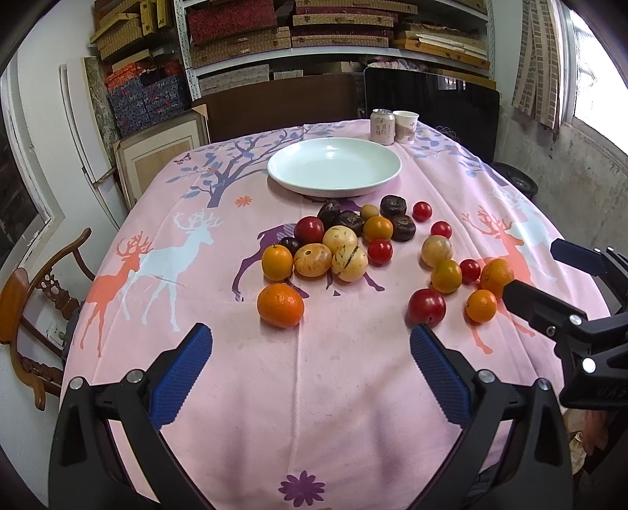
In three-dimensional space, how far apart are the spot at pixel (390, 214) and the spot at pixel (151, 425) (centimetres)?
35.4
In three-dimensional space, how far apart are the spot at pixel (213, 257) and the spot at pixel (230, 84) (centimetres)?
120.9
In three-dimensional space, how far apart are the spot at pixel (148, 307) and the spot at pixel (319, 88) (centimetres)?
127.4
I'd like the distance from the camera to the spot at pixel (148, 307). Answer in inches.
10.1
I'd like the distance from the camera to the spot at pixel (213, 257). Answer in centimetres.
31.9
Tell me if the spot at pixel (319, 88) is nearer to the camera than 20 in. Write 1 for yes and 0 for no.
0
